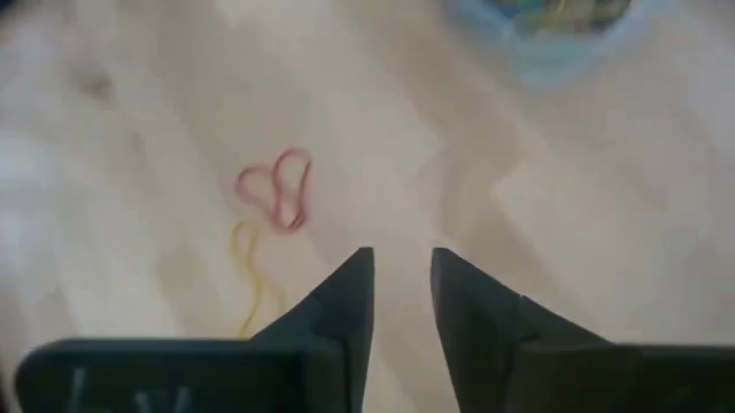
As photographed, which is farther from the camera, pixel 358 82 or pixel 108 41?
pixel 108 41

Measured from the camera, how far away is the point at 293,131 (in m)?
0.337

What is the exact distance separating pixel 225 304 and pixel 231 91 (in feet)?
0.656

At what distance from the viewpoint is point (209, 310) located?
0.321 meters

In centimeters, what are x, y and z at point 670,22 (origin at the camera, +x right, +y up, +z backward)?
(23.2, 13.9, -28.2)

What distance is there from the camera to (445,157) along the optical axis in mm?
302

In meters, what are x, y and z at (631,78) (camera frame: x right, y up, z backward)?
(0.202, 0.096, -0.281)

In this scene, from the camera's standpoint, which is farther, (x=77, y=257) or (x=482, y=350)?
(x=77, y=257)

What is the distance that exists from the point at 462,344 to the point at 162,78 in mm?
409

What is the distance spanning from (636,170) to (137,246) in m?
0.425

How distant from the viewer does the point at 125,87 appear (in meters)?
0.390

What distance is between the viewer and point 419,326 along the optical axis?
0.282 m

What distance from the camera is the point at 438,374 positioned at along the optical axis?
0.272 m

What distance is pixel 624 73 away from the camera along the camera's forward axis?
283 mm

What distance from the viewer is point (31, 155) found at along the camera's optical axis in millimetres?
400

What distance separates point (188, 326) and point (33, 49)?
385 mm

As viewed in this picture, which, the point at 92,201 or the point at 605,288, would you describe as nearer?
the point at 605,288

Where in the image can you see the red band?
[276, 189]
